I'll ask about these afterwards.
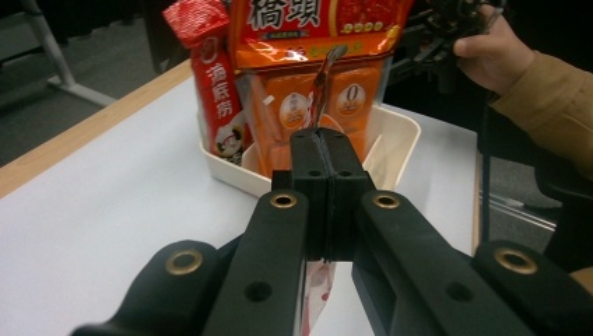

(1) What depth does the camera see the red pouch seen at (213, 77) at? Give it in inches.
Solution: Looks like 12 in.
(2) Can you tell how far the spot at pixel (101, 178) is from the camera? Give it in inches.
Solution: I'd say 15 in.
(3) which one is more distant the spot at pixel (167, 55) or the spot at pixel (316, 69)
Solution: That's the spot at pixel (167, 55).
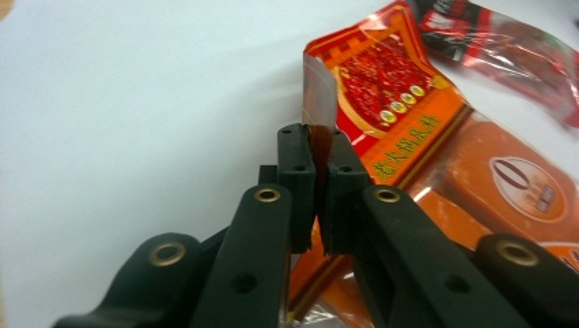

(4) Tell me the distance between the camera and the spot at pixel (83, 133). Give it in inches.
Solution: Close to 5 in.
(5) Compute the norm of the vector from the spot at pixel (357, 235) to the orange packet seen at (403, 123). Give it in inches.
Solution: Roughly 4 in.
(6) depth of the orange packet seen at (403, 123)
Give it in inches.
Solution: About 6 in.
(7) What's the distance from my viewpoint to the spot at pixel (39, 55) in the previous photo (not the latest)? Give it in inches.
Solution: Estimated at 74 in.
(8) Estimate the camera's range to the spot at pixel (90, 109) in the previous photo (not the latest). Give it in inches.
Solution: Approximately 61 in.
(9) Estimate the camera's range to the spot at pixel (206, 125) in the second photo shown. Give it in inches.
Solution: I'd estimate 6 in.
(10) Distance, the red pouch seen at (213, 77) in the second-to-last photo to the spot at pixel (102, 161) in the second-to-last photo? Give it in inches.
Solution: About 8 in.
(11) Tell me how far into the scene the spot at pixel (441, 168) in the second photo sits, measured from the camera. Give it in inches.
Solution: Around 6 in.
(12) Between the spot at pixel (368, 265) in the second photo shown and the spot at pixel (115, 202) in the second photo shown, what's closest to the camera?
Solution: The closer one is the spot at pixel (368, 265) in the second photo shown.
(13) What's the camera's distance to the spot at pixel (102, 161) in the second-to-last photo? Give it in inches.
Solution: Approximately 16 in.
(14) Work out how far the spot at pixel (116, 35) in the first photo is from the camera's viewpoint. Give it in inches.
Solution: That's 85 in.
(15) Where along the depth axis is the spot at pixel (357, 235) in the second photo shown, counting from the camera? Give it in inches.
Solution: 3 in, roughly.
